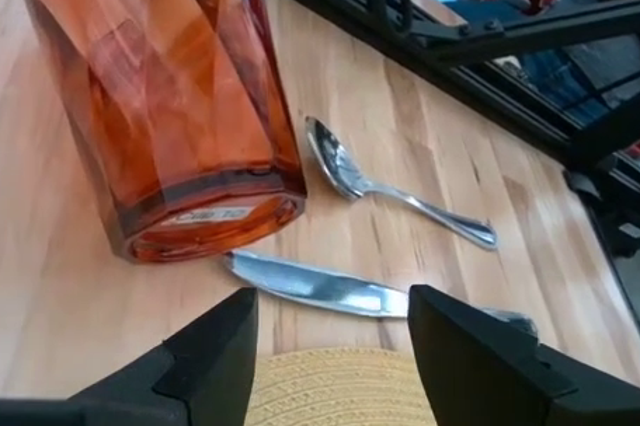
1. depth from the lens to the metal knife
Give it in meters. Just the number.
0.210
